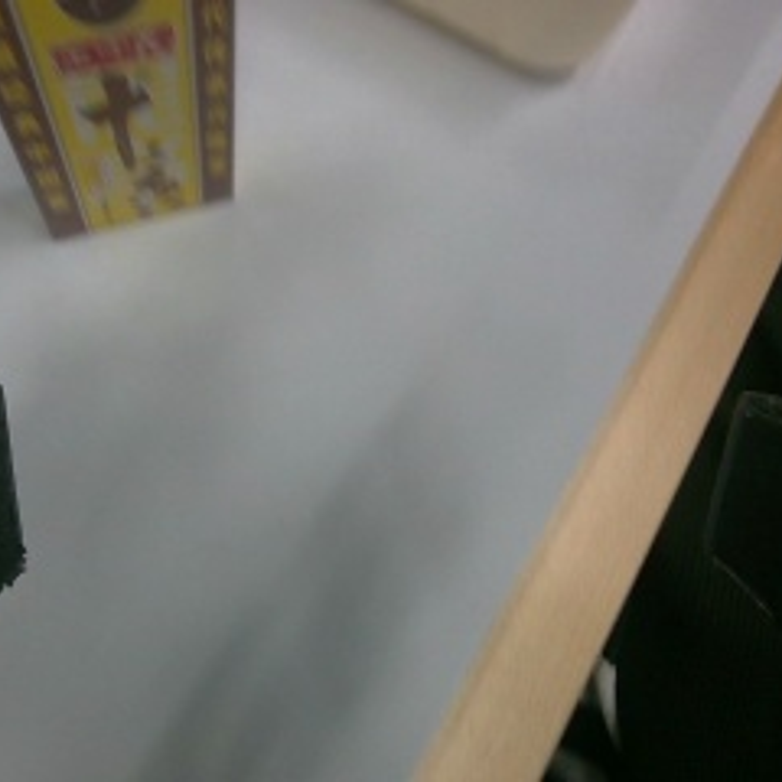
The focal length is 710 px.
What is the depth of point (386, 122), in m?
0.250
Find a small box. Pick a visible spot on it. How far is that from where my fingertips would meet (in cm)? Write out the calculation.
Where the fingertips would meet: pixel (357, 438), depth ~ 11.4 cm
Small box: pixel (105, 73), depth ~ 16.8 cm
Ahead = object depth - fingertip depth = 16.8 - 11.4 = 5.4 cm
Right of the fingertips ~ -5.5 cm
Down from the fingertips ~ -8.3 cm
Distance = sqrt(ahead**2 + right**2 + down**2) = sqrt(5.4**2 + (-5.5)**2 + (-8.3)**2) = 11.3 cm
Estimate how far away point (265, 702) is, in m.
0.182
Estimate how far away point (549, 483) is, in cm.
20.8
